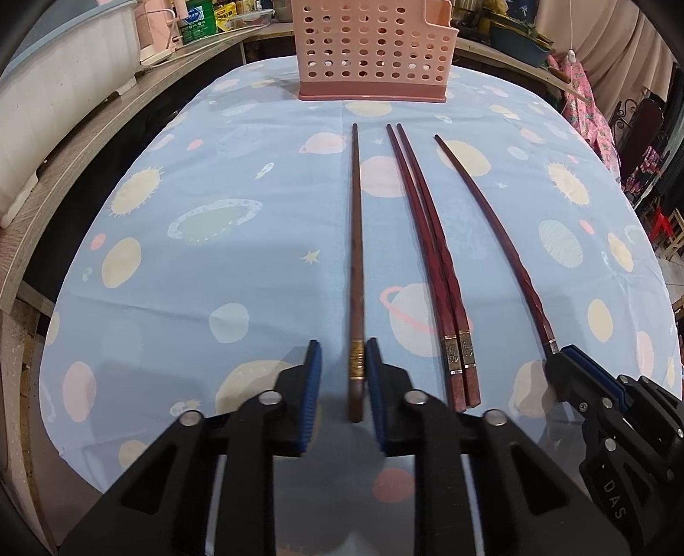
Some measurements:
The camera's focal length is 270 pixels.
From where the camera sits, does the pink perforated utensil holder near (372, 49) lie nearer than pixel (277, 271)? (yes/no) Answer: No
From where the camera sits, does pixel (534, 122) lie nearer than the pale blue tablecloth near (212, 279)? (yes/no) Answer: No
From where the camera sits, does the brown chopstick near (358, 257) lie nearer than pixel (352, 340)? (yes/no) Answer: No
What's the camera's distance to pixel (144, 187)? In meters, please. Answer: About 0.196 m
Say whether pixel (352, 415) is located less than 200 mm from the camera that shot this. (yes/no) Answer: Yes
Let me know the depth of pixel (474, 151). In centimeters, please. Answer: About 20.7 cm
